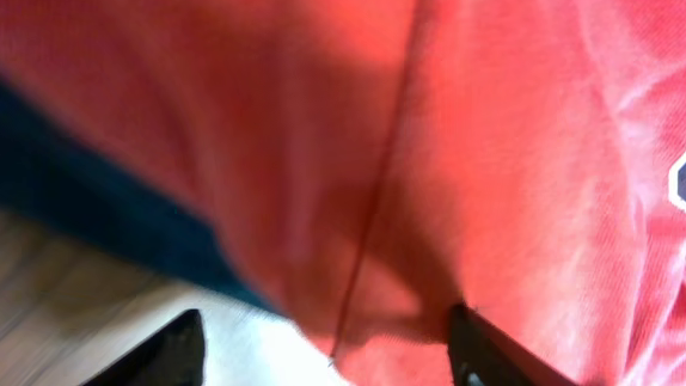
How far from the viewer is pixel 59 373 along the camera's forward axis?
101 millimetres

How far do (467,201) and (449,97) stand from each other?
0.023 meters

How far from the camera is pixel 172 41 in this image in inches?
3.20

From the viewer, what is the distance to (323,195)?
0.091m

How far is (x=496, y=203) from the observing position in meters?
0.090

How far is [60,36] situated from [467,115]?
0.289 feet

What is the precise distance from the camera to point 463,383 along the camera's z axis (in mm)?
88

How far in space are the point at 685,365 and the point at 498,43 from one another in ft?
0.364

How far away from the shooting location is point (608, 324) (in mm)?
102

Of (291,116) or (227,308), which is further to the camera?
(227,308)

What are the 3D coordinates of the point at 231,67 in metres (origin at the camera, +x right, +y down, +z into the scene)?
(-0.025, -0.028, 0.084)

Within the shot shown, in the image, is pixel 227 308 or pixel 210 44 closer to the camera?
pixel 210 44

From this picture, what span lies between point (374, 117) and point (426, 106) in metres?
0.011

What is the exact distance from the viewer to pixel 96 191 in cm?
8.9

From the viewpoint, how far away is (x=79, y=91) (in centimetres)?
8.3

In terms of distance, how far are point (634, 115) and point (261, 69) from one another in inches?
3.35

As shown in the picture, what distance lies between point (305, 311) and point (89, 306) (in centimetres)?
5.9

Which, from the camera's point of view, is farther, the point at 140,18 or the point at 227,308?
the point at 227,308

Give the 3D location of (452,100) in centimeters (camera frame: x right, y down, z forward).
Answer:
(2.3, -1.9, 8.3)

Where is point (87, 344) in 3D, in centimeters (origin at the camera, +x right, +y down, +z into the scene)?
(-7.0, 4.2, 10.2)

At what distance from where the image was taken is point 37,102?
8.1cm
